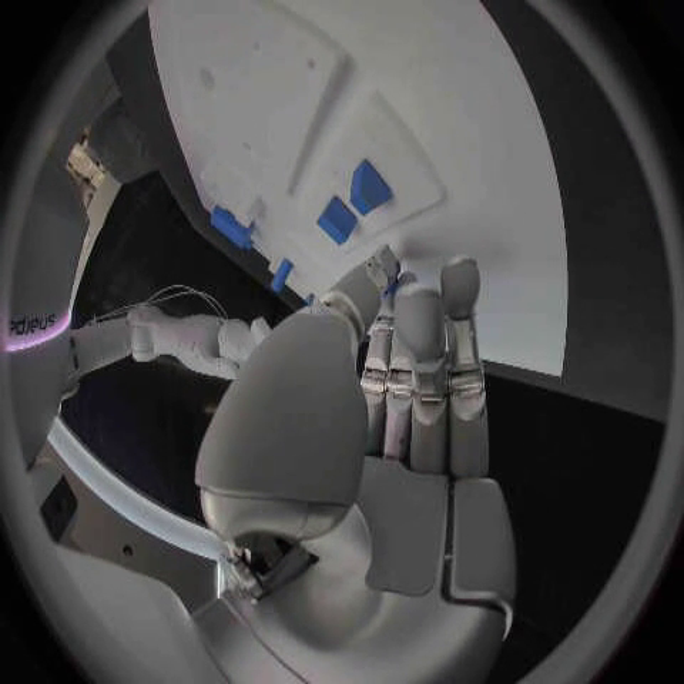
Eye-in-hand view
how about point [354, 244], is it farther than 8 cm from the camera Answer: Yes
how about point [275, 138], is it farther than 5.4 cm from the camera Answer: Yes
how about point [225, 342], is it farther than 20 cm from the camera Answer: Yes
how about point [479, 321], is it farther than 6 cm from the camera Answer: Yes
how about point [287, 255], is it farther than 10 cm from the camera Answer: Yes
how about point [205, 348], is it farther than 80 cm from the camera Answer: No
